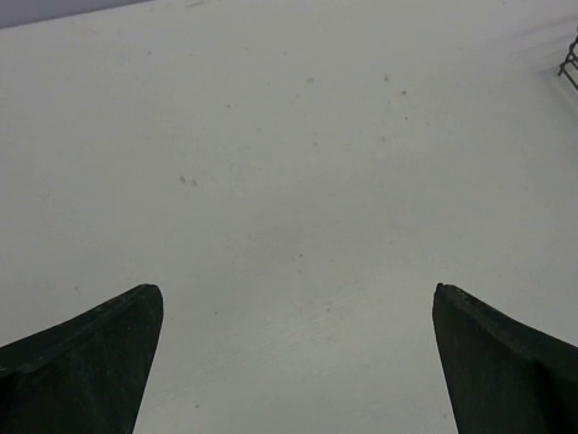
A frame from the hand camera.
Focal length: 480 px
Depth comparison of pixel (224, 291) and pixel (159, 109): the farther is pixel (159, 109).
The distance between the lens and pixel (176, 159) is 484 millimetres.
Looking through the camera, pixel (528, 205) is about 500 millimetres away.
